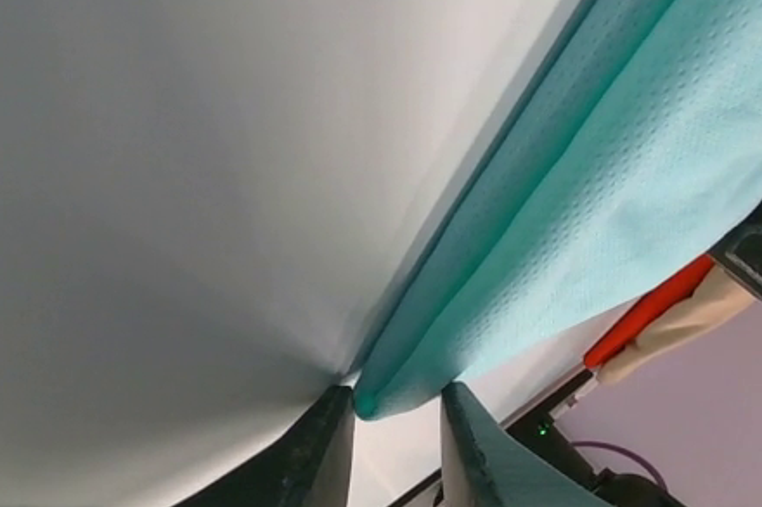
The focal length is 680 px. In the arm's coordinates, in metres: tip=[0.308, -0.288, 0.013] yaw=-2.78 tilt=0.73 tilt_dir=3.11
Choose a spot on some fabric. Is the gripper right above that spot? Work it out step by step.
Fabric: pixel (750, 16)
Going straight down, the gripper lands at: (384, 385)
Error right in the image ≈ 0.074 m
Error up in the image ≈ 0.062 m
Image right, in the arm's axes = (cos(yaw), sin(yaw)) = (cos(-2.78), sin(-2.78)) = (-0.935, -0.354)
Image up, in the arm's axes = (-sin(yaw), cos(yaw)) = (0.354, -0.935)
Move = error right × image right + error up × image up = 0.074 × (-0.935, -0.354) + 0.062 × (0.354, -0.935) = (-0.047, -0.084) m
Target = tip + move = (0.308, -0.288) + (-0.047, -0.084) = (0.261, -0.372) m
Length of the move = √((-0.047)² + (-0.084)²) = 0.096 m
Lined up (within 0.02 m)? 0.096 ≥ 0.02, so no
